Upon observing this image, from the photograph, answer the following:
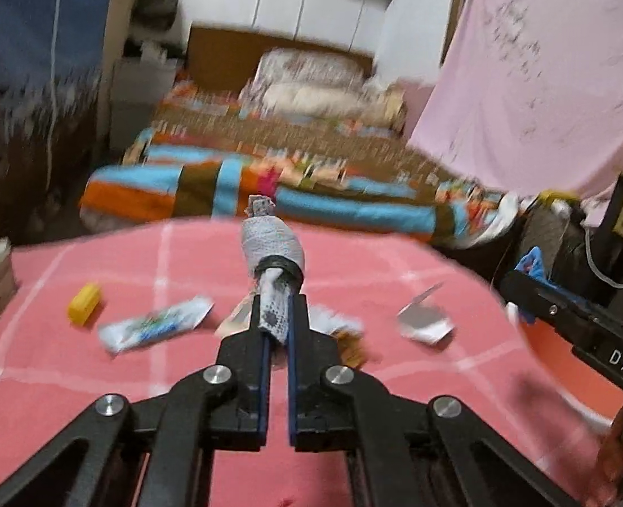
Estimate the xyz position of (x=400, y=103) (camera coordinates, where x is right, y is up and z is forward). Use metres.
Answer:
(0.621, 0.991, 2.128)

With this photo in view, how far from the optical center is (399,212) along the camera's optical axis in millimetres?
784

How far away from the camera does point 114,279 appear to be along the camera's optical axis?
233 millimetres

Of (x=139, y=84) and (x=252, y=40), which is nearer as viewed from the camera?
(x=139, y=84)

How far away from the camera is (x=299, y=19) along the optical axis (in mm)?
2193

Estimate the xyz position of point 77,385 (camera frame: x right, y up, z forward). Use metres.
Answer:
(-0.124, -0.076, 0.147)

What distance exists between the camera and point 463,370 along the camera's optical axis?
8.95 inches

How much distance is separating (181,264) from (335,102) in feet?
6.44

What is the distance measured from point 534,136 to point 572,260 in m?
0.71

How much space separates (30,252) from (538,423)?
461 mm

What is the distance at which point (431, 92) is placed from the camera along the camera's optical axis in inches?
73.73

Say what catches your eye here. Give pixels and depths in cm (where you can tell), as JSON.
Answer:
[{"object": "pink checked table", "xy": [58, 426]}, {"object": "yellow cap", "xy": [84, 304], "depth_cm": 18.6}, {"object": "torn silver scrap", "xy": [422, 322], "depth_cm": 26.3}, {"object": "toothpaste-like wrapper", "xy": [154, 326], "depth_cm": 19.9}, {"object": "striped blanket", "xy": [284, 195], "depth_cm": 68.8}]

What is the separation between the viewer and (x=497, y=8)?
1265mm

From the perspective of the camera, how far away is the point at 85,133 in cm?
131.9

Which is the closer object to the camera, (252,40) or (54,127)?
(54,127)

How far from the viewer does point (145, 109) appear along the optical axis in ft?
5.97

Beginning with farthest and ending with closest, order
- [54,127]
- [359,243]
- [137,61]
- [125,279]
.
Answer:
[137,61] > [54,127] > [359,243] > [125,279]

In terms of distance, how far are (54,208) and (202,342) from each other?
1.32 metres
